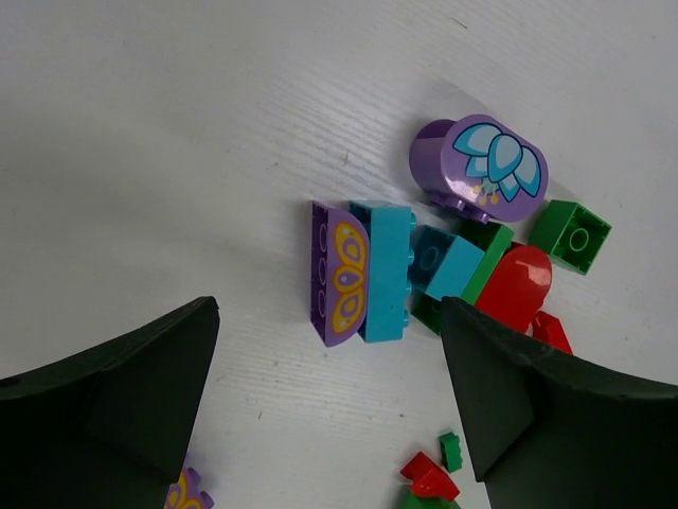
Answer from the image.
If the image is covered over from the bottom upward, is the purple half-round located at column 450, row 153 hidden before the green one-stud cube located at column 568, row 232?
No.
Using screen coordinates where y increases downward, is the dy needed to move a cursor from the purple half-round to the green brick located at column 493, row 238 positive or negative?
Positive.
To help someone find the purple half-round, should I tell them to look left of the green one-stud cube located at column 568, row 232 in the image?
Yes.
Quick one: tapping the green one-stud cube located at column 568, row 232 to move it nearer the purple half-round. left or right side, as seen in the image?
Right.
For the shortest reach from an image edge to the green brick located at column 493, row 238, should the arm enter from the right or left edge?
Right.
